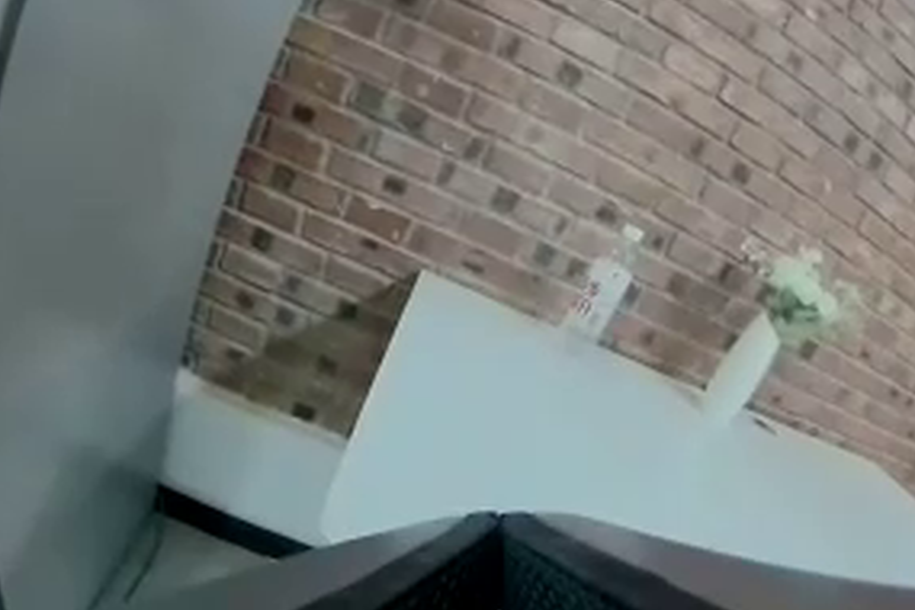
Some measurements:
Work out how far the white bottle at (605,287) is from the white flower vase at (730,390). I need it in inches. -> 11.6 inches
